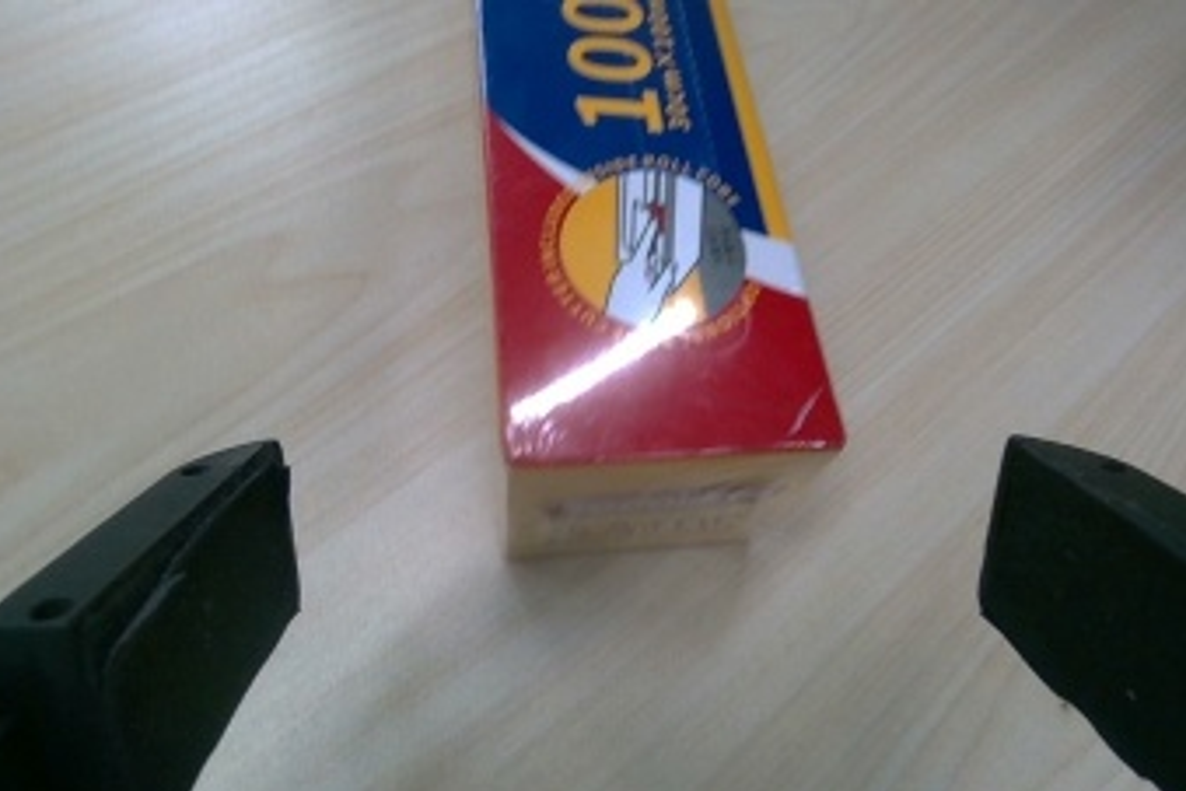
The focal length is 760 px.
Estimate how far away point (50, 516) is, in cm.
15.0
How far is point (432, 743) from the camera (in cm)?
13.9
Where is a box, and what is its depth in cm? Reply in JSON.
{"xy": [669, 400], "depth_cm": 11.5}
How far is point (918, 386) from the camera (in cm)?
18.0
